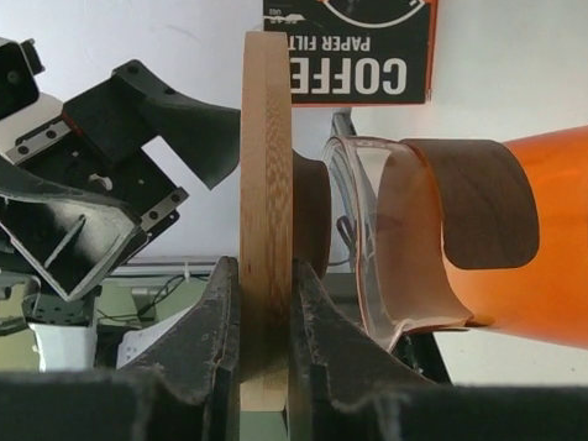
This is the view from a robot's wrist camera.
- How far back from the lens is point x=94, y=33? Give it in metres. Round it. Answer in a sentence.
- The camera is separated from point x=94, y=33 by 0.64 m.
- Could you work out the distance between point x=116, y=331 and point x=365, y=190? Give it in metres. Round it. Answer in a sentence.
- Going straight from point x=116, y=331 to point x=365, y=190 covers 0.53 m.
- i need the depth for point x=260, y=310
Give it in metres. Round it. Answer in a sentence.
- From the lens, point x=260, y=310 is about 0.10 m away.
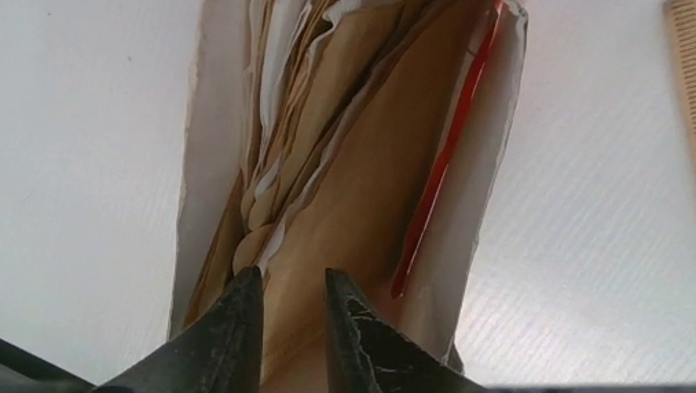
- How far back from the lens is point x=167, y=220? Give it in metres. Round it. Answer in a sentence.
- The camera is separated from point x=167, y=220 by 0.27 m.
- Could you work out the distance between point x=165, y=140 and point x=134, y=62? Give it in metres. Round it. Answer in a sentence.
- Going straight from point x=165, y=140 to point x=134, y=62 covers 0.04 m.
- i need the depth for point x=649, y=144
Give it in metres. Round it. Answer in a sentence.
- From the lens, point x=649, y=144 is about 0.23 m away.
